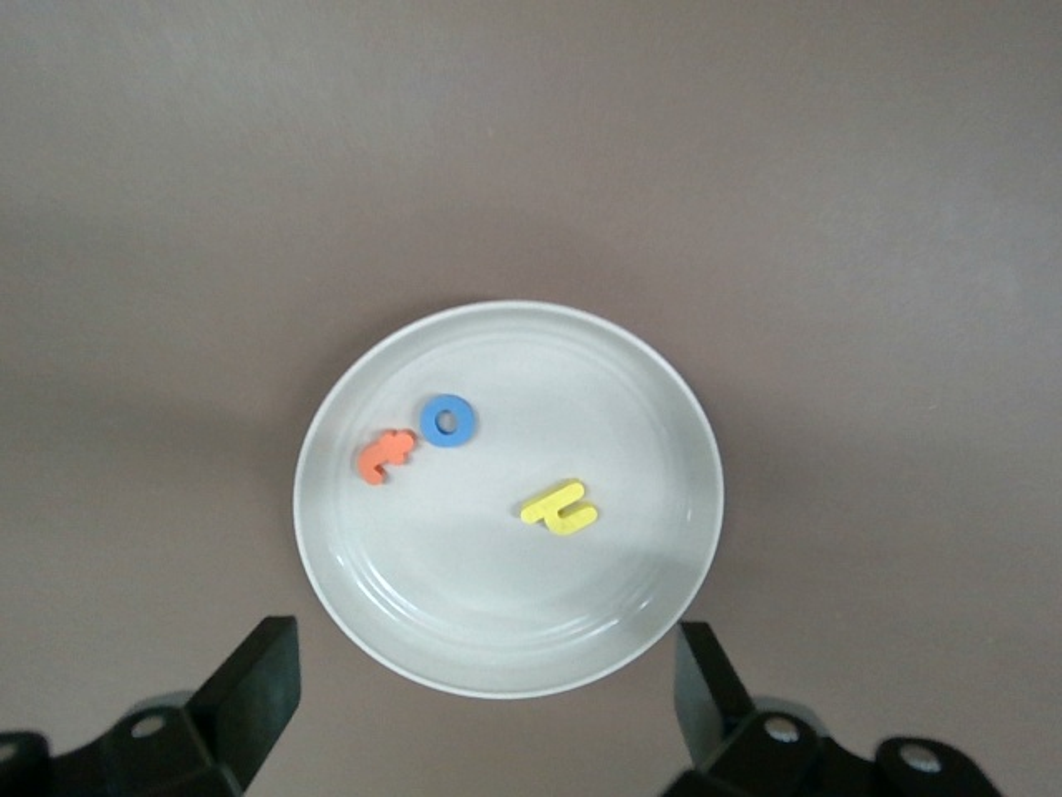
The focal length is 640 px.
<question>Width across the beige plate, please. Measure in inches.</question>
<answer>approx. 7.8 inches</answer>
